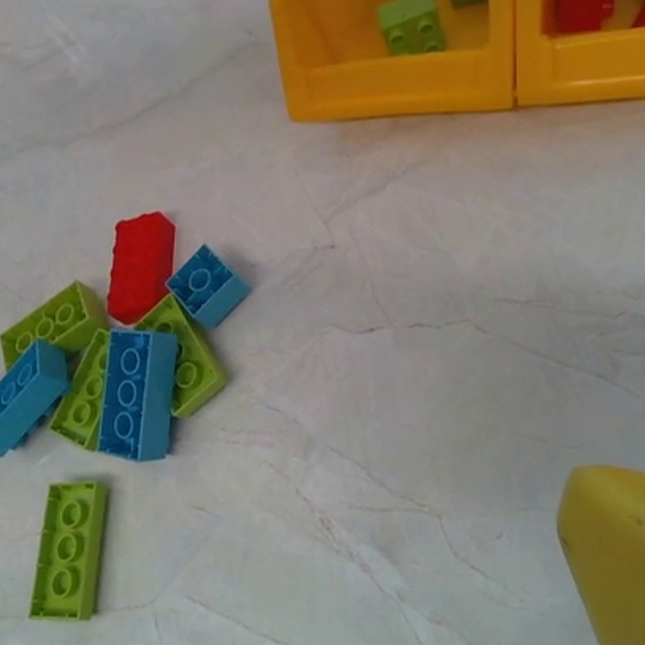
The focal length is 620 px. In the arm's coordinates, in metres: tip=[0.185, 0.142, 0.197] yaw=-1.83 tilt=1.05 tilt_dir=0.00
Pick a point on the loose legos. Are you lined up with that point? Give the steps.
Loose legos: at (122, 358)
Spot straight below the gripper: (455, 583)
Error right in the image ≈ -0.143 m
Error up in the image ≈ 0.108 m
Image right, in the arm's axes = (cos(yaw), sin(yaw)) = (cos(-1.83), sin(-1.83)) = (-0.256, -0.967)
Image up, in the arm's axes = (-sin(yaw), cos(yaw)) = (0.967, -0.256)
Move = error right × image right + error up × image up = -0.143 × (-0.256, -0.967) + 0.108 × (0.967, -0.256) = (0.141, 0.111) m
New position = tip + move = (0.185, 0.142) + (0.141, 0.111) = (0.326, 0.253) m
Distance to move = √(0.141² + 0.111²) = 0.179 m
Lined up (within 0.02 m)? 0.179 ≥ 0.02, so no
